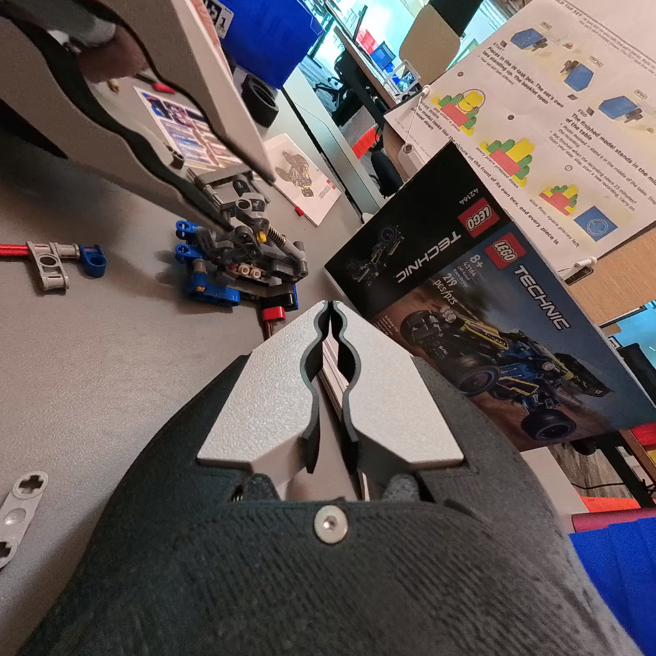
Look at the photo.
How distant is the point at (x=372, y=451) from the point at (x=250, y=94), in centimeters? ~41.1cm
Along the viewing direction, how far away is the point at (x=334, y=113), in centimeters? Estimated at 215.9cm.
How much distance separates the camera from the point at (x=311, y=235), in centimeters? Looks like 29.6cm.
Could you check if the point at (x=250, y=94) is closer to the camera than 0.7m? yes
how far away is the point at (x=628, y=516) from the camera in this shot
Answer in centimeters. Looks like 34.0cm.
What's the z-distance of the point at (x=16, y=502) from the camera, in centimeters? About 8.2cm from the camera.
